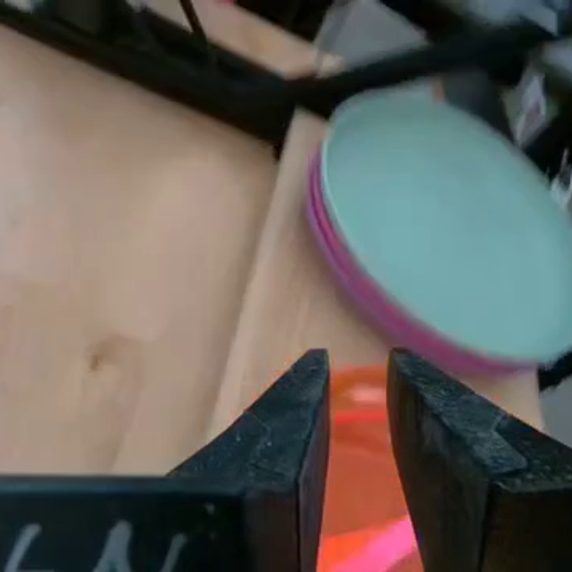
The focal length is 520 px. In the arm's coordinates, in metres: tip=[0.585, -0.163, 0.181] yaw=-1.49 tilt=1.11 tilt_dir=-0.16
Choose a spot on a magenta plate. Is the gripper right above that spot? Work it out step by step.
Magenta plate: pixel (348, 261)
Where the gripper would land: (172, 560)
Error right in the picture: about 0.050 m
Error up in the picture: about 0.130 m
Picture right, in the arm's axes = (cos(yaw), sin(yaw)) = (cos(-1.49), sin(-1.49)) = (0.081, -0.997)
Picture up, in the arm's axes = (-sin(yaw), cos(yaw)) = (0.997, 0.081)
Move = error right * picture right + error up * picture up = 0.050 * (0.081, -0.997) + 0.130 * (0.997, 0.081) = (0.134, -0.039) m
Goal = tip + move = (0.585, -0.163) + (0.134, -0.039) = (0.719, -0.202) m
Length of the move = sqrt(0.134^2 + (-0.039)^2) = 0.140 m
Lined up (within 0.02 m)? 0.140 >= 0.02, so no
